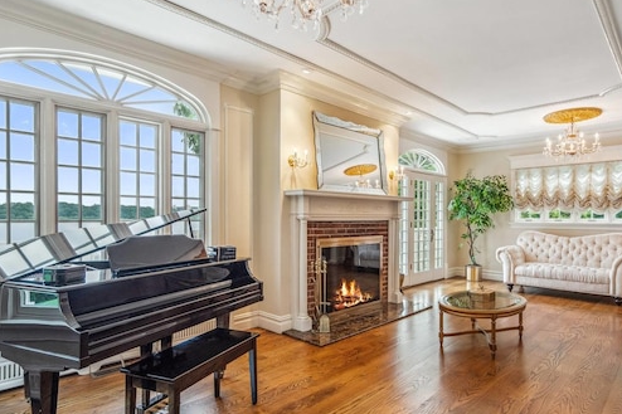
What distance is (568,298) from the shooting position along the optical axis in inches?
220

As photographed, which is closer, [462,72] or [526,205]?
[462,72]

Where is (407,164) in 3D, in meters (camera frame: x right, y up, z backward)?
(1.79, 0.78, -6.87)

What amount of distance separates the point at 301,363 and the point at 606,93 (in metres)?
4.79

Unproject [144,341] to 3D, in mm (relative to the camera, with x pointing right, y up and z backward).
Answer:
(-881, -720, -2050)

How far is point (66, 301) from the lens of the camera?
5.89ft

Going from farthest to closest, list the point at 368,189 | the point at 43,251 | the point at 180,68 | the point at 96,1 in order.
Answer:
the point at 368,189 > the point at 180,68 > the point at 96,1 > the point at 43,251

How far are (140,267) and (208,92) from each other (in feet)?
7.53

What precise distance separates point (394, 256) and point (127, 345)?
4.02 m

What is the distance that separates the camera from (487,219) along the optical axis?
6.87 meters

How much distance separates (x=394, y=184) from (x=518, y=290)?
314cm

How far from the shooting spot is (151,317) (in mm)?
2090

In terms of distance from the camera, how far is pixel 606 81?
409 centimetres

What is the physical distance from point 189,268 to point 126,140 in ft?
5.61

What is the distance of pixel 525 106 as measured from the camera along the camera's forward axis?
16.7 ft

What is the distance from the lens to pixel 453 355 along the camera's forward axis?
11.0ft

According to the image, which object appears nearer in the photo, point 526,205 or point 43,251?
point 43,251

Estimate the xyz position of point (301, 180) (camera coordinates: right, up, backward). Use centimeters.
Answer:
(-10, 30, -442)

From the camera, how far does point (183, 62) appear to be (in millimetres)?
3809

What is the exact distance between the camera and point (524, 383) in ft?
9.02

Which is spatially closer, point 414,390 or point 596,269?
point 414,390

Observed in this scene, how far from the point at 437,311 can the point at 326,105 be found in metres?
3.09

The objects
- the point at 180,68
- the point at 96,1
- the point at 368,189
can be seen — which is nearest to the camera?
the point at 96,1
